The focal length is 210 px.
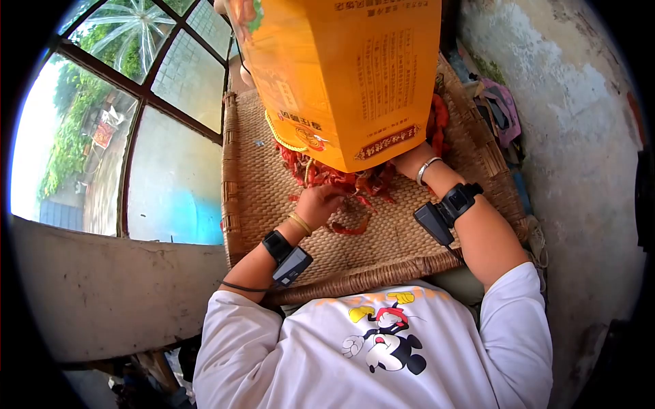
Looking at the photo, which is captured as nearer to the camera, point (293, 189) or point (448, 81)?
point (448, 81)

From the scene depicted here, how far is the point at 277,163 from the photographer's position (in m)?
0.528

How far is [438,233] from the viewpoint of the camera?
0.882 ft

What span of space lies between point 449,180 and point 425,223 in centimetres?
6.9

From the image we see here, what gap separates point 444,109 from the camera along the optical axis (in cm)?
38.1

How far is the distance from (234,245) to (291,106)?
1.067 ft

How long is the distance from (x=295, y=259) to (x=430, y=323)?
0.217m

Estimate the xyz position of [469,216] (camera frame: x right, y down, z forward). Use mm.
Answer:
(179, 23, 233)

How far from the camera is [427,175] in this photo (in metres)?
0.273

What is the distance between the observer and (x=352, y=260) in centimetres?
43.5

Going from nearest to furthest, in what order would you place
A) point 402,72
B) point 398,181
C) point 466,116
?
point 402,72, point 466,116, point 398,181

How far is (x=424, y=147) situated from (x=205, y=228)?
89.5 centimetres

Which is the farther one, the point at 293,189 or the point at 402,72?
the point at 293,189

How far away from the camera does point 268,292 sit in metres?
0.351

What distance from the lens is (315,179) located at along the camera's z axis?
425mm

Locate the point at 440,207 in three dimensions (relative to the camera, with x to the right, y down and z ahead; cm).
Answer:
(15.4, 1.3, 27.1)

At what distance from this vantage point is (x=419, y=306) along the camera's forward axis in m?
0.234

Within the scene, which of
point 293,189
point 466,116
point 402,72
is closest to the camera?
point 402,72

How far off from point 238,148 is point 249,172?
0.083m

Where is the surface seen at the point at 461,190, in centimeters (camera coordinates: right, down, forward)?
(17.1, -1.1, 24.2)

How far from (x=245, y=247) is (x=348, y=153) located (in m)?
0.317

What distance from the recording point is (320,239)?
0.467 metres
